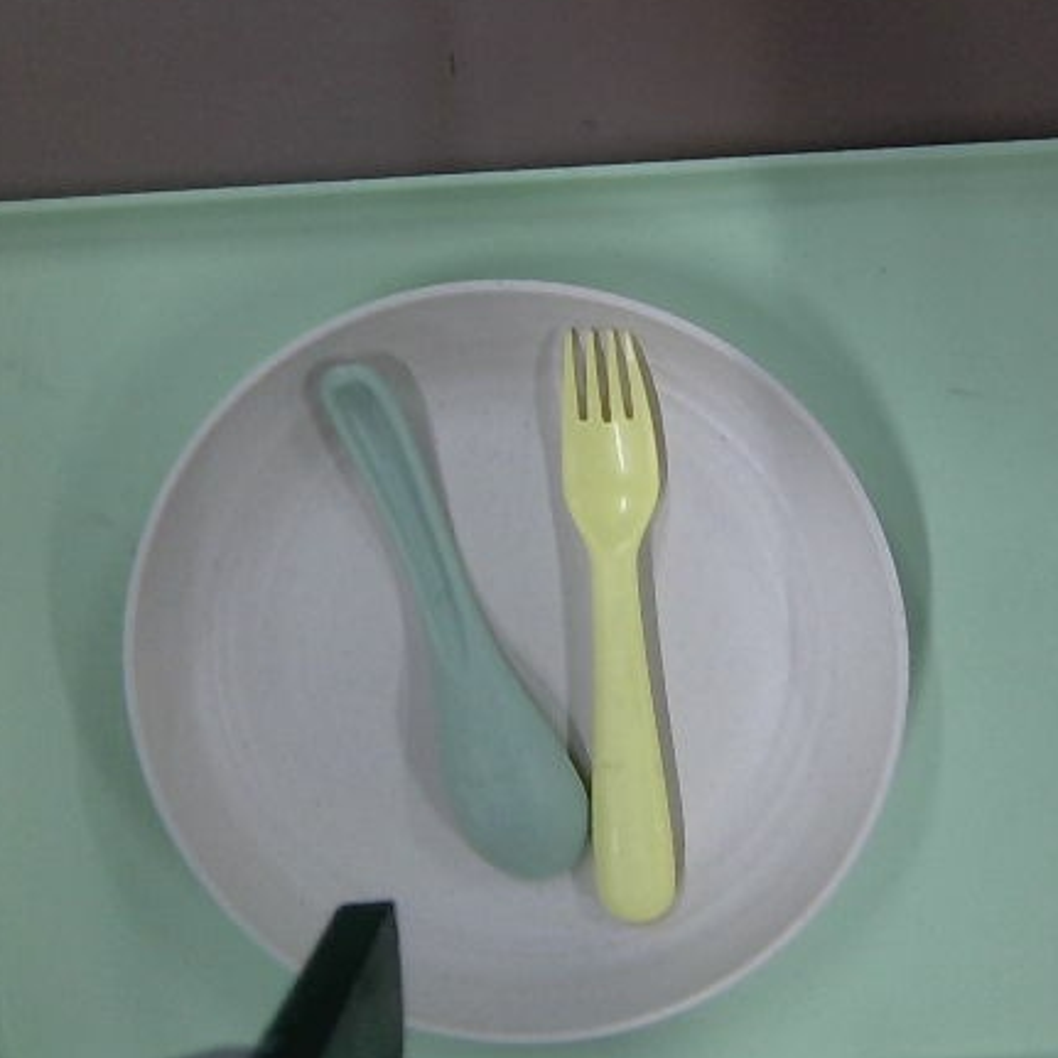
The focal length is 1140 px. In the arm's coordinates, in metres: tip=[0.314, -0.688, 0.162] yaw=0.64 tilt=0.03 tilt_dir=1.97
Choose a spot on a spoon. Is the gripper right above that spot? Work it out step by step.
Spoon: pixel (516, 794)
Where the gripper would land: (699, 683)
Offset right in the image ≈ -0.051 m
Offset up in the image ≈ -0.030 m
Image right, in the arm's axes = (cos(yaw), sin(yaw)) = (cos(0.64), sin(0.64)) = (0.802, 0.597)
Image up, in the arm's axes = (-sin(yaw), cos(yaw)) = (-0.597, 0.802)
Move = offset right × image right + offset up × image up = -0.051 × (0.802, 0.597) + (-0.030) × (-0.597, 0.802) = (-0.023, -0.055) m
Target = tip + move = (0.314, -0.688) + (-0.023, -0.055) = (0.291, -0.743) m
Length of the move = √((-0.023)² + (-0.055)²) = 0.060 m
Lined up (within 0.02 m)? 0.060 ≥ 0.02, so no
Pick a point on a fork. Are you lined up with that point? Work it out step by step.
Fork: pixel (605, 396)
Where the gripper would land: (699, 683)
Offset right in the image ≈ -0.024 m
Offset up in the image ≈ 0.079 m
Image right, in the arm's axes = (cos(yaw), sin(yaw)) = (cos(0.64), sin(0.64)) = (0.802, 0.597)
Image up, in the arm's axes = (-sin(yaw), cos(yaw)) = (-0.597, 0.802)
Move = offset right × image right + offset up × image up = -0.024 × (0.802, 0.597) + 0.079 × (-0.597, 0.802) = (-0.066, 0.049) m
Target = tip + move = (0.314, -0.688) + (-0.066, 0.049) = (0.248, -0.639) m
Length of the move = √((-0.066)² + 0.049²) = 0.082 m
Lined up (within 0.02 m)? 0.082 ≥ 0.02, so no
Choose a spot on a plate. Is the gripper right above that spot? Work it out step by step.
Plate: pixel (283, 708)
Where the gripper would land: (699, 683)
Offset right in the image ≈ -0.116 m
Offset up in the image ≈ -0.005 m
Image right, in the arm's axes = (cos(yaw), sin(yaw)) = (cos(0.64), sin(0.64)) = (0.802, 0.597)
Image up, in the arm's axes = (-sin(yaw), cos(yaw)) = (-0.597, 0.802)
Move = offset right × image right + offset up × image up = -0.116 × (0.802, 0.597) + (-0.005) × (-0.597, 0.802) = (-0.090, -0.073) m
Target = tip + move = (0.314, -0.688) + (-0.090, -0.073) = (0.224, -0.761) m
Length of the move = √((-0.090)² + (-0.073)²) = 0.116 m
Lined up (within 0.02 m)? 0.116 ≥ 0.02, so no
